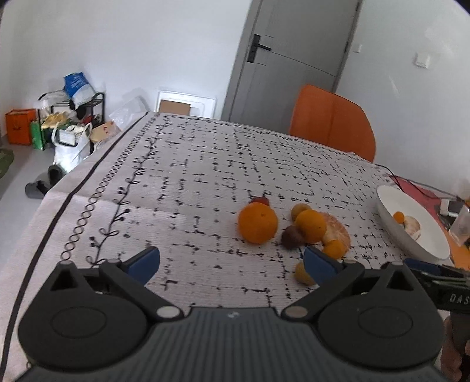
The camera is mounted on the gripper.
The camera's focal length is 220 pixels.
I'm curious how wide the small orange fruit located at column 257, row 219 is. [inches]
~1.6 in
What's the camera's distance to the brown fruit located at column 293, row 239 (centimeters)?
~22.2 cm
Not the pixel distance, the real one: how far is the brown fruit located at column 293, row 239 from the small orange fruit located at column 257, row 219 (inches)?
~1.9 in
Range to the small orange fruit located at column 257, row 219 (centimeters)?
~21.0 cm
